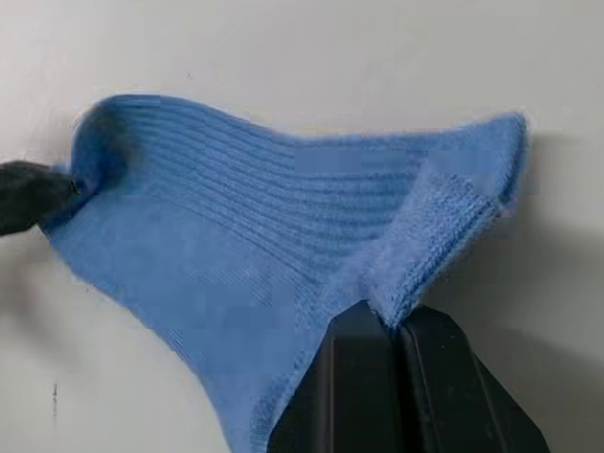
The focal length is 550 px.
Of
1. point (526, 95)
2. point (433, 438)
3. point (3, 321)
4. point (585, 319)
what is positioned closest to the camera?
point (433, 438)

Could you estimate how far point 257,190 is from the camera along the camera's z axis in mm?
167

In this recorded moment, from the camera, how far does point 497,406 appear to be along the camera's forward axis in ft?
0.209

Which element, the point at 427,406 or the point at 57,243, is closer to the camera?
the point at 427,406

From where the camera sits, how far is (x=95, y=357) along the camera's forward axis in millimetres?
202

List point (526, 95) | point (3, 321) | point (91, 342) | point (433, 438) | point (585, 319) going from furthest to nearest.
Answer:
point (3, 321)
point (91, 342)
point (526, 95)
point (585, 319)
point (433, 438)

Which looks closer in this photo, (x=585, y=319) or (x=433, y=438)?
(x=433, y=438)

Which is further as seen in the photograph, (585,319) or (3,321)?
(3,321)

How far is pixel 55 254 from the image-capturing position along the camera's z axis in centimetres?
25.7

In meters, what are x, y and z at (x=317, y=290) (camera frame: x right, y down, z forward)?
(0.004, 0.016, 0.132)

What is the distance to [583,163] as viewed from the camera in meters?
0.111

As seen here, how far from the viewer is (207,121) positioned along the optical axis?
19.7 cm

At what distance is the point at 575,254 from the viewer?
104mm

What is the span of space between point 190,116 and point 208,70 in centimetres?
3.8

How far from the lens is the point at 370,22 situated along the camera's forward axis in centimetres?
17.6

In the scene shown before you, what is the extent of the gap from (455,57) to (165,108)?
11.2cm

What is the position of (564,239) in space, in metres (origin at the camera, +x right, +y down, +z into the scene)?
(0.053, 0.003, 0.106)

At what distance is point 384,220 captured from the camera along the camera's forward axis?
12.4cm

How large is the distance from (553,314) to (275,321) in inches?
2.65

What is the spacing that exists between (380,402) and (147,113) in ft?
0.579

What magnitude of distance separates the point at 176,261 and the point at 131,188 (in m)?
0.055

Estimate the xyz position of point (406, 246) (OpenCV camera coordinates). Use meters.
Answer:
(0.019, 0.004, 0.100)

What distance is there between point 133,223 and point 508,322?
15.0 centimetres
